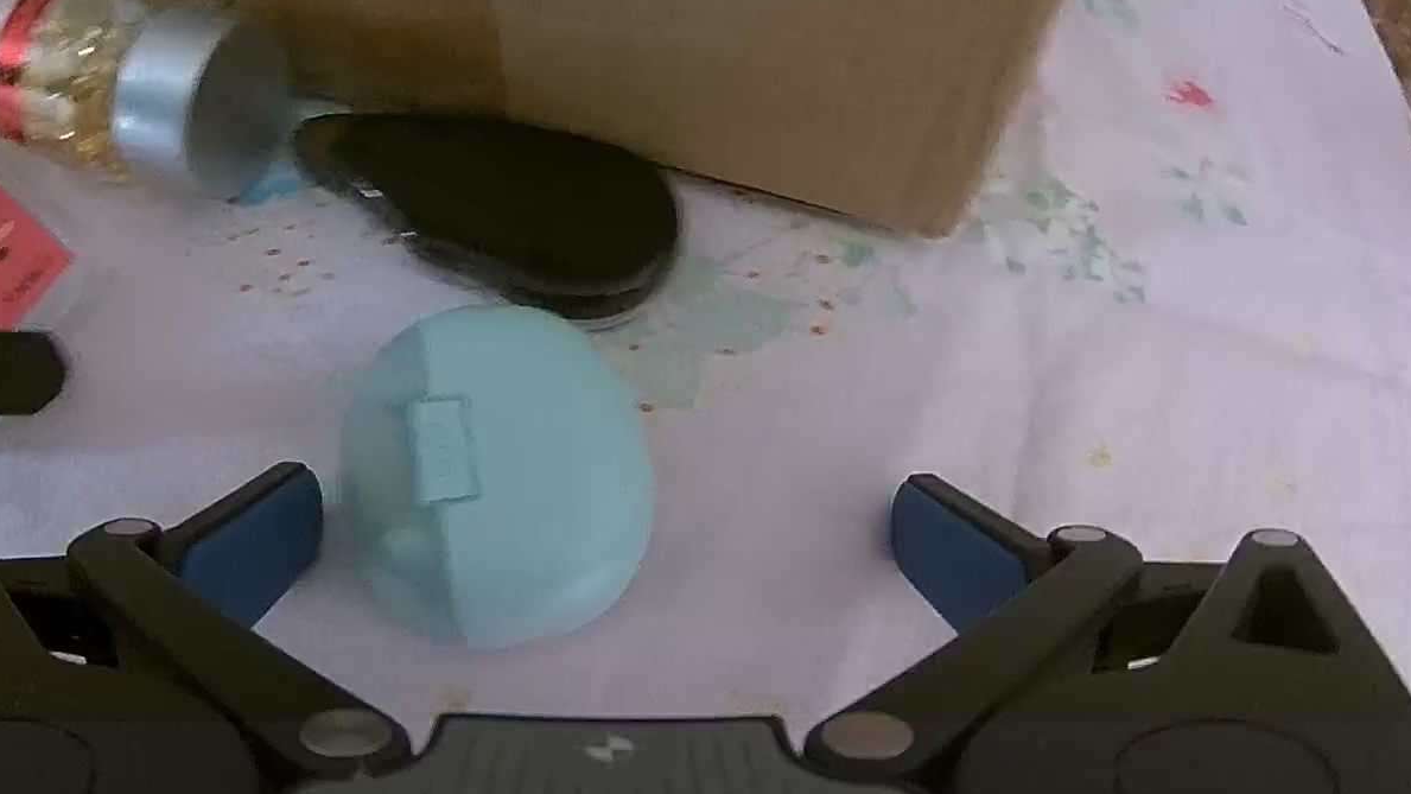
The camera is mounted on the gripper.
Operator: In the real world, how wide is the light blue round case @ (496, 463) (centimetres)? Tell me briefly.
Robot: 5.0 cm
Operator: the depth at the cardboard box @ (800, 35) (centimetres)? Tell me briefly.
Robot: It's about 14.1 cm away.
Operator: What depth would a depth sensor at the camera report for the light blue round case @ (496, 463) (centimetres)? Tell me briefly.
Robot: 13.2 cm from the camera.
